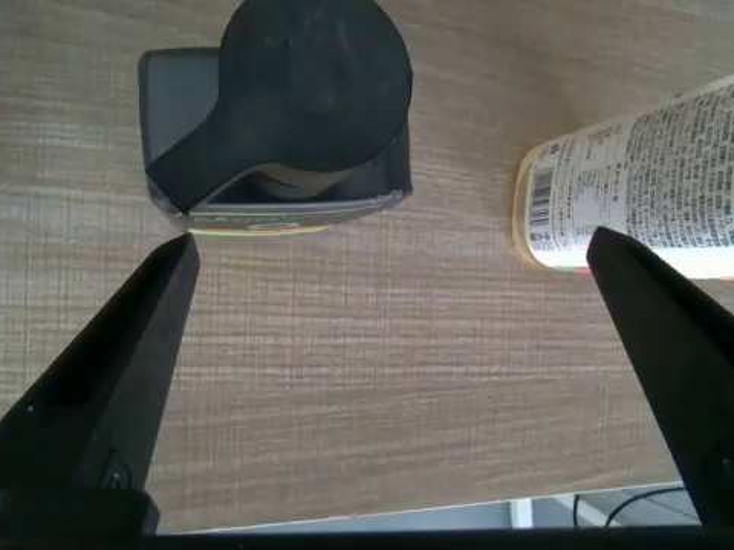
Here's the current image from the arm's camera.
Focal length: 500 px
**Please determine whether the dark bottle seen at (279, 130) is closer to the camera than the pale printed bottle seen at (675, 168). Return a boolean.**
True

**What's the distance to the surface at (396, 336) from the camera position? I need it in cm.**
Approximately 22.5 centimeters

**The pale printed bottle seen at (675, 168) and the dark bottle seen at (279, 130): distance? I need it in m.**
Approximately 0.134 meters

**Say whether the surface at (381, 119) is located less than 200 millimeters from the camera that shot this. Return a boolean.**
True

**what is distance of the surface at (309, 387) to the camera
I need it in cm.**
Approximately 21.4 centimeters

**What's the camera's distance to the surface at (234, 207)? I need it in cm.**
Approximately 10.4 centimeters

